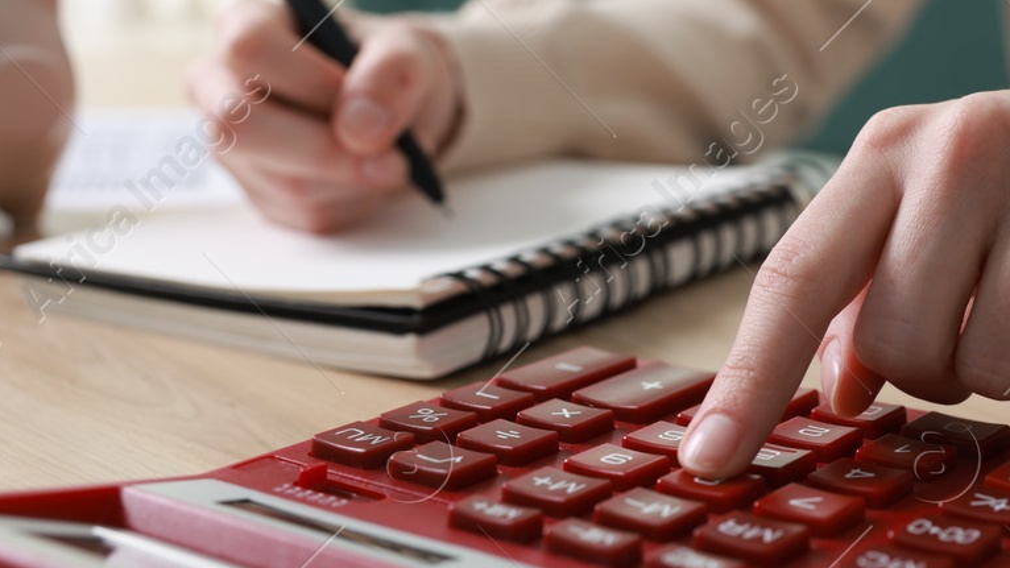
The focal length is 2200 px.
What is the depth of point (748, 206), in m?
0.55
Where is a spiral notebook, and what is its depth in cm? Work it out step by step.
Pixel: (425, 265)
Opposite edges: (32, 303), (810, 195)
Apparent span = √((810 - 32)² + (303 - 195)²) = 785 px
True span ≈ 18.5 cm
Depth = focal length × true span / apparent span = 2200 × 18.5 / 785 = 51.8 cm
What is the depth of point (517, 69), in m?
0.62
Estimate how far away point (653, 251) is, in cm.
52.7
